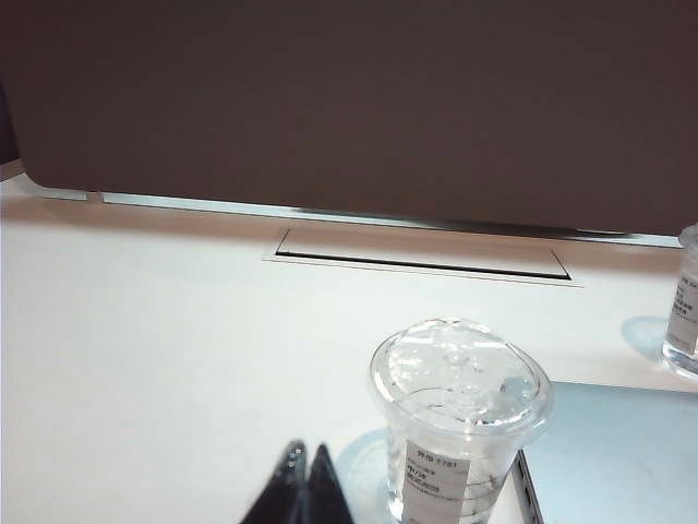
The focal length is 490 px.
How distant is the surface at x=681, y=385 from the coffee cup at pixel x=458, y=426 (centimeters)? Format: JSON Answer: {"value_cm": 33.0}
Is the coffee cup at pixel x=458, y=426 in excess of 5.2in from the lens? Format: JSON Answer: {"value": true}
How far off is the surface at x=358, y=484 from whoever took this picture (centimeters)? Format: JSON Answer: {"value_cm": 33.0}
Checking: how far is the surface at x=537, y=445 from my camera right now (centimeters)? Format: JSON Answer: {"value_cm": 34.3}
